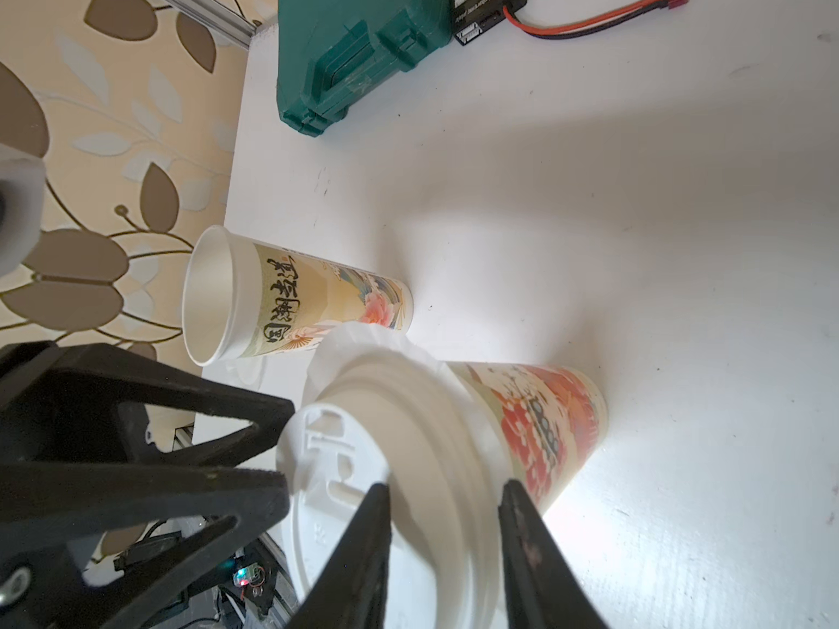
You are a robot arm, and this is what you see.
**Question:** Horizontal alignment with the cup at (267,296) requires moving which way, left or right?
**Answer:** left

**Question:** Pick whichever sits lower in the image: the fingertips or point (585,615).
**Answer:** point (585,615)

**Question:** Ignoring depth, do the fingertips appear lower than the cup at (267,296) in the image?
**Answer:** yes

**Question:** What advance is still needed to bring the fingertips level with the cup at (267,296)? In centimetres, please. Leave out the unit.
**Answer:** 14.8

